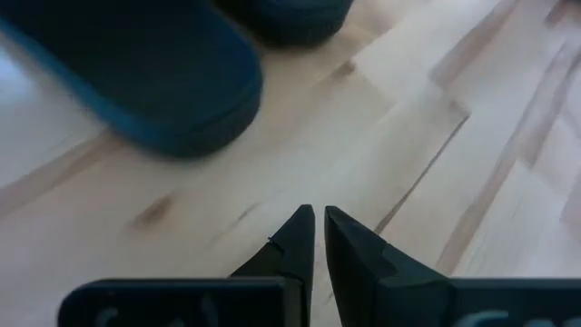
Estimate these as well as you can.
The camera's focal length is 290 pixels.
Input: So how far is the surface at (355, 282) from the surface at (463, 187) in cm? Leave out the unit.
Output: 17.3
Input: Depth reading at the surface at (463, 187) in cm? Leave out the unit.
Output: 20.5
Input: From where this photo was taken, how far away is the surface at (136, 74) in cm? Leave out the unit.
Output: 14.4
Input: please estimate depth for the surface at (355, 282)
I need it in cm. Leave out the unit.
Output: 6.8
